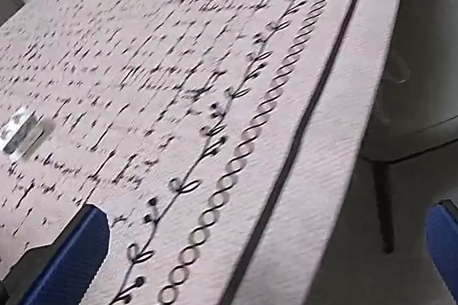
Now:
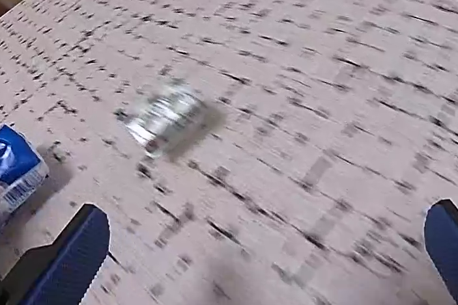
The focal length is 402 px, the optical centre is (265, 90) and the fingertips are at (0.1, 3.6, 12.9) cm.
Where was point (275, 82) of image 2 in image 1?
[85, 95]
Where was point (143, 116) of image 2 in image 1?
[0, 134]
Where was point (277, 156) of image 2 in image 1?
[81, 137]
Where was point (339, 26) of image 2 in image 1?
[130, 46]
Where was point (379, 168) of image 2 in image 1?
[136, 126]
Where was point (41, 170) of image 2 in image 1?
out of view
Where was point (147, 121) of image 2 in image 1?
[3, 136]
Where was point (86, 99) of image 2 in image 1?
out of view
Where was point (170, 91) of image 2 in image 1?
[15, 115]
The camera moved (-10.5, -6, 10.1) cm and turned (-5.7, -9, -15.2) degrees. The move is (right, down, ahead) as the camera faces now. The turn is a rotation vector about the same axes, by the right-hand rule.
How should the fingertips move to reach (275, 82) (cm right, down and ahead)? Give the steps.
In image 1: (85, 95)
Lens distortion: too large to triangulate
Depth ≈ 25.1 cm
Right of the camera = (x - centre x) × depth / focal length = (275 - 265) × 25.1 / 402 = 0.6 cm
Down from the camera = (y - centre y) × depth / focal length = (82 - 90) × 25.1 / 402 = -0.5 cm
From the fingertips = (right, down, depth) - fingertips = (0.6, -0.5, 25.1) - (0.1, 3.6, 12.9) = (0.5, -4.1, 12.2) cm
Would the fingertips close on that exact spot? no
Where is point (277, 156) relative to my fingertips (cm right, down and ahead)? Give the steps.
In image 1: (81, 137)
Lens distortion: too large to triangulate
Depth ≈ 20.8 cm
Right of the camera = (x - centre x) × depth / focal length = (277 - 265) × 20.8 / 402 = 0.6 cm
Down from the camera = (y - centre y) × depth / focal length = (156 - 90) × 20.8 / 402 = 3.4 cm
From the fingertips = (right, down, depth) - fingertips = (0.6, 3.4, 20.8) - (0.1, 3.6, 12.9) = (0.5, -0.2, 7.9) cm
Would the fingertips close on that exact spot? no
